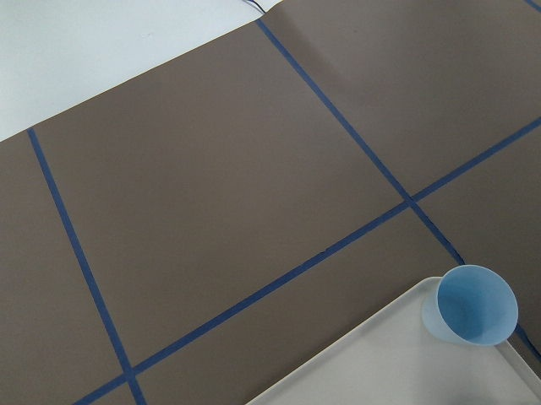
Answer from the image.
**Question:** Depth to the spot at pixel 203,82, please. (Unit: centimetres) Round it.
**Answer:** Approx. 61 cm

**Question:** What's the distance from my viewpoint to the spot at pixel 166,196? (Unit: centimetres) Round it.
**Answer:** Approx. 53 cm

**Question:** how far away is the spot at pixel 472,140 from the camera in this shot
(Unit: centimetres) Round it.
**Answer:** Approx. 54 cm

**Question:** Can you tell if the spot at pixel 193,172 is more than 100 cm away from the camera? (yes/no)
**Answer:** No

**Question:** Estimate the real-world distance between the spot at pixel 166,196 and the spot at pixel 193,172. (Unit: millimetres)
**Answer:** Approx. 49 mm

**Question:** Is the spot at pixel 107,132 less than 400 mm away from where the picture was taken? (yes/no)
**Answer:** No

